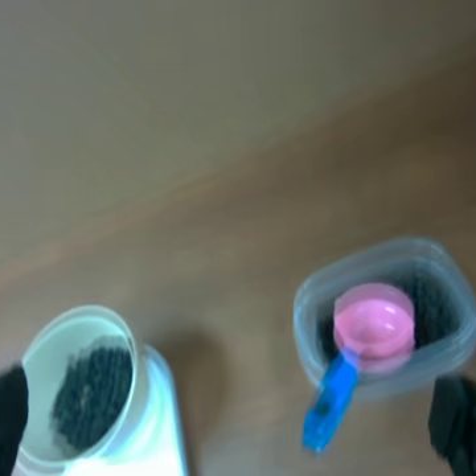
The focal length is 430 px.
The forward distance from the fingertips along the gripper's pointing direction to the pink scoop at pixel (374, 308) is 290 millimeters.
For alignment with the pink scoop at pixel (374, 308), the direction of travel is right.
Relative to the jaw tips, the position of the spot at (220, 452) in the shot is lower.
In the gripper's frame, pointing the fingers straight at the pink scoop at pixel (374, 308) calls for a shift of 137 millimeters to the right and 172 millimeters down.
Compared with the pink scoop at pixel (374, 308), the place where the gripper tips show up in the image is lower.
